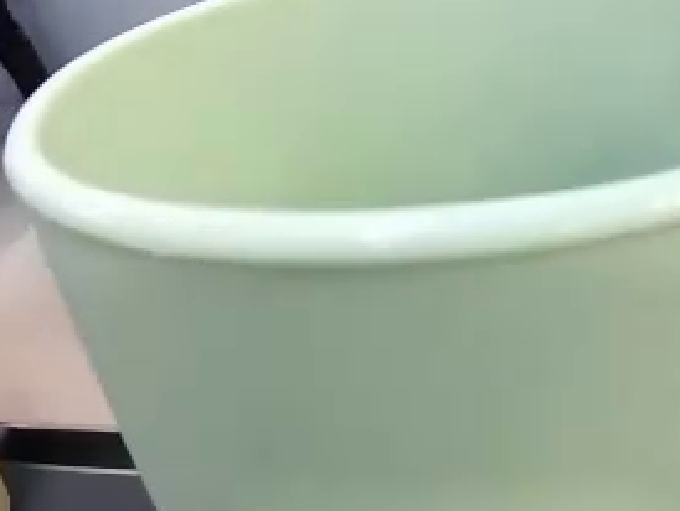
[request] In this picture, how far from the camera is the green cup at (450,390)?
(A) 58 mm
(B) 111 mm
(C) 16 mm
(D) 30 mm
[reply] (A)
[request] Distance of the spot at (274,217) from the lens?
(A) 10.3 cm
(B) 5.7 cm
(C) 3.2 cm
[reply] (B)
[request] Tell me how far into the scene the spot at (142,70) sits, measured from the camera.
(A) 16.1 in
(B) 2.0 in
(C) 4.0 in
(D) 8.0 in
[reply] (C)
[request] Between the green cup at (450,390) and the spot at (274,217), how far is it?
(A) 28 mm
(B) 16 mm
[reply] (B)
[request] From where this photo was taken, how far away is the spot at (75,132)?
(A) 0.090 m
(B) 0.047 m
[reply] (A)
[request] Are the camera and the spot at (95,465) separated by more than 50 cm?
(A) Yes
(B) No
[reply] (B)
